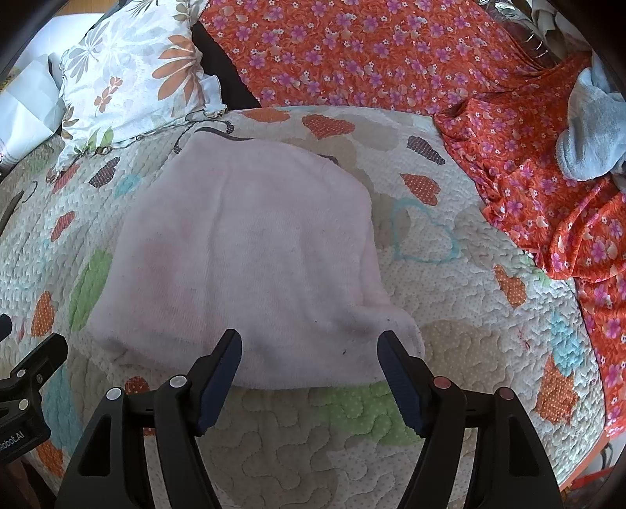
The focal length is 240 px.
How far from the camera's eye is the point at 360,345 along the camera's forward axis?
0.420 feet

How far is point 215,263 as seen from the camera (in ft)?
0.475

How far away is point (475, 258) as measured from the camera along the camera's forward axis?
224 mm

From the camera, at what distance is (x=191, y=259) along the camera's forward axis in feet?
0.470

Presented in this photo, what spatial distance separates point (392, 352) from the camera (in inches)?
3.62

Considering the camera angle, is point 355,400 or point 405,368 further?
point 355,400

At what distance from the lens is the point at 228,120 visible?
33.9 centimetres

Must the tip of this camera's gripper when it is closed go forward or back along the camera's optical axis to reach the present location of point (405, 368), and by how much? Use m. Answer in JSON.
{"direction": "back", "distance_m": 0.049}

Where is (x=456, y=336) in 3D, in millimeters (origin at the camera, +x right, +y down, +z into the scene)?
(128, 58, 175)

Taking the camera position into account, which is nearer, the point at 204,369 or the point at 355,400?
the point at 204,369

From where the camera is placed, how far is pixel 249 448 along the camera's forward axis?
119mm

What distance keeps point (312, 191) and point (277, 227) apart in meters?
0.058

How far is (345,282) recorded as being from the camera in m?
0.138

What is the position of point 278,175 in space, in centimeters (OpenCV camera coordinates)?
(-2.9, -9.0, 21.6)

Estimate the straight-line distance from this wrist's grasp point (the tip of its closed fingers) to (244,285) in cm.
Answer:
4.9

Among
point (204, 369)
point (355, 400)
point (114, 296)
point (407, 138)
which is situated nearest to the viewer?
point (204, 369)

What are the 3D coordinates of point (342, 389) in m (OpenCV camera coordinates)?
(0.022, 0.081, 0.149)

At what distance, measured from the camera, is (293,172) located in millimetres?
222

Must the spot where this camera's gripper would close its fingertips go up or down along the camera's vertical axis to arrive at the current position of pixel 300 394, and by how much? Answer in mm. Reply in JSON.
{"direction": "down", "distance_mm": 46}

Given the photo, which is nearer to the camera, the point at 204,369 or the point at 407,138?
the point at 204,369

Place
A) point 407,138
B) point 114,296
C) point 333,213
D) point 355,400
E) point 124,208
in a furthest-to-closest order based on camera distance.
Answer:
1. point 407,138
2. point 124,208
3. point 333,213
4. point 355,400
5. point 114,296

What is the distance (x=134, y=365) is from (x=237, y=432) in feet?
0.307

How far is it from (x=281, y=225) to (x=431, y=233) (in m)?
0.172

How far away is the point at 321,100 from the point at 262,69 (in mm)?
143

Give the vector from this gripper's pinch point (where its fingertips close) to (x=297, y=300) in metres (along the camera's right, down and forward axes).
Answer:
(-0.008, -0.019, 0.008)

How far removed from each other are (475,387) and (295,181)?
0.794 feet

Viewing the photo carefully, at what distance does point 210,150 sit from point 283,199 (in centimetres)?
12.9
